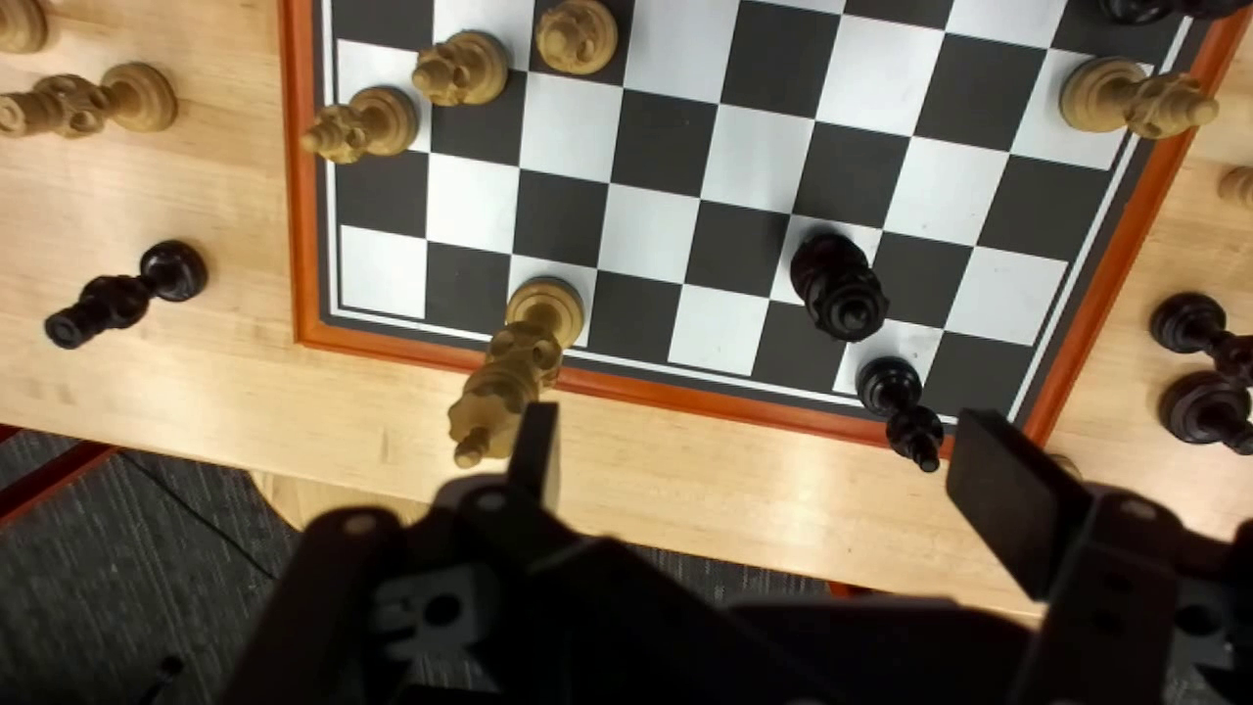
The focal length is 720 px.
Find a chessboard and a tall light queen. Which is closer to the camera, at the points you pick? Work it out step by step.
Chessboard: pixel (645, 230), depth: about 32.1 cm
Tall light queen: pixel (520, 372), depth: about 26.2 cm
Compare the depths: 26.2 < 32.1
Closer: tall light queen
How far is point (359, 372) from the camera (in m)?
0.386
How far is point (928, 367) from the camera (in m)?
0.338
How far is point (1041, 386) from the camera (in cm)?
33.8
